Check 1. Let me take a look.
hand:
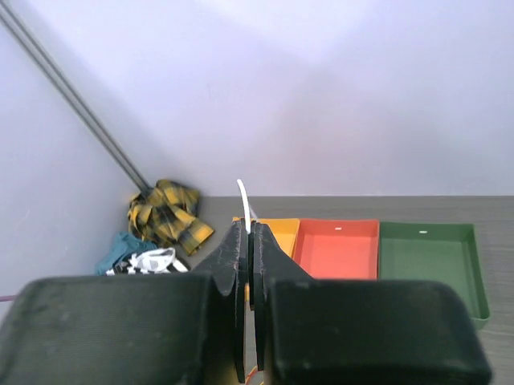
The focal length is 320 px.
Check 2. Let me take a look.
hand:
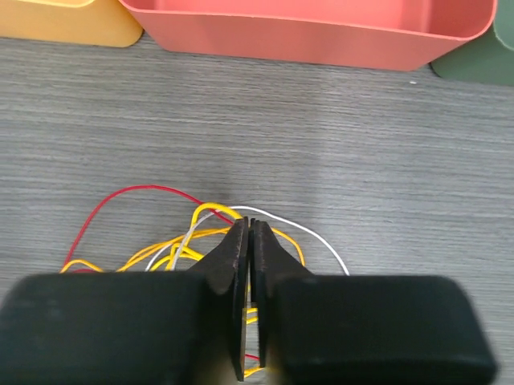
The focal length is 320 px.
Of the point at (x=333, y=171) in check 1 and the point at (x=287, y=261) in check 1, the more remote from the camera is the point at (x=333, y=171) in check 1.
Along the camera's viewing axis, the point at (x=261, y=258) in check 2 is nine centimetres out.
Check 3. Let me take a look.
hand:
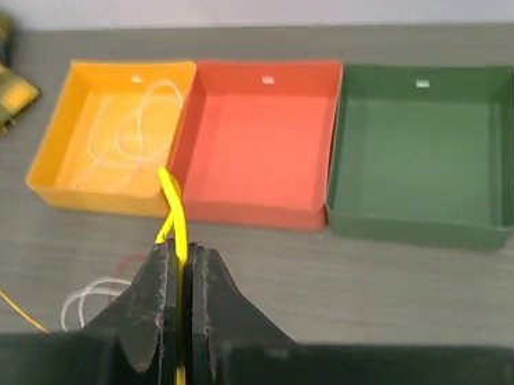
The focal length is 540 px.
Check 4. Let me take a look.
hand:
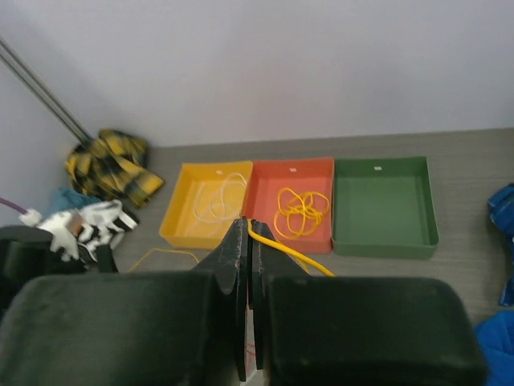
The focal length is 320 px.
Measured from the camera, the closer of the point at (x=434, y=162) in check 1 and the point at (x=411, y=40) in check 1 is the point at (x=411, y=40) in check 1.
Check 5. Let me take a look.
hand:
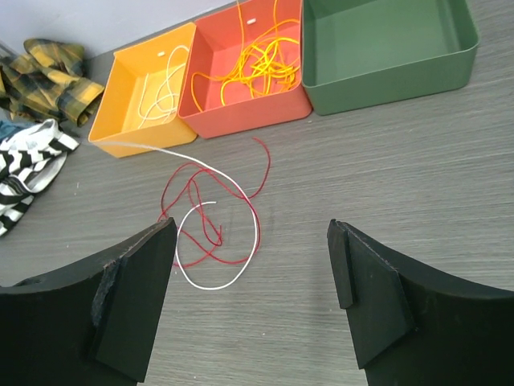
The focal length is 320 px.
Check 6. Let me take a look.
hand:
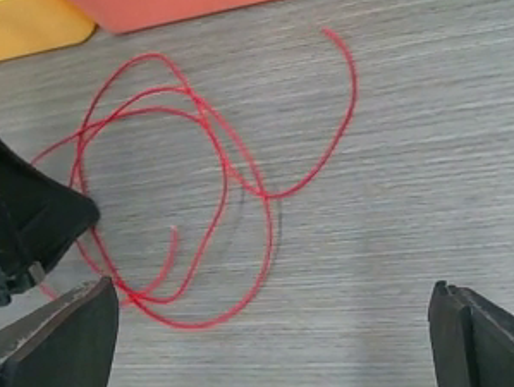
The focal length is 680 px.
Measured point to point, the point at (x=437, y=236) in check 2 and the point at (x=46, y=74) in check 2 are twenty-nine centimetres apart.
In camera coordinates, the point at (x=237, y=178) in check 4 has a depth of seventy-eight centimetres.
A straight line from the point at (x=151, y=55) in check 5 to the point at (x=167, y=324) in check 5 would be forty-seven centimetres long.
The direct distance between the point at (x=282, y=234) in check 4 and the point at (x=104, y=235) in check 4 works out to forty-three centimetres.
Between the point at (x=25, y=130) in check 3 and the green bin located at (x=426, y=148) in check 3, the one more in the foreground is the green bin located at (x=426, y=148) in check 3.
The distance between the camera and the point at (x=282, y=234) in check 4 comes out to sixty-seven centimetres.
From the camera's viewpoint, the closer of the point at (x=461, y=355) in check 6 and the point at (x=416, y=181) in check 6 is the point at (x=461, y=355) in check 6.
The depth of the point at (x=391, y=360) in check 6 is twenty-nine centimetres.
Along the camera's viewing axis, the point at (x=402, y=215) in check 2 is twenty-two centimetres out.
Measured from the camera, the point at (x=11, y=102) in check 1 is sixty-nine centimetres away.
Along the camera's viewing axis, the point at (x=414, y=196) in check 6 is thirty-one centimetres out.
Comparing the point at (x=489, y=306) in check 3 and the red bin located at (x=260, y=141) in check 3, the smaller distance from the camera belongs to the point at (x=489, y=306) in check 3.
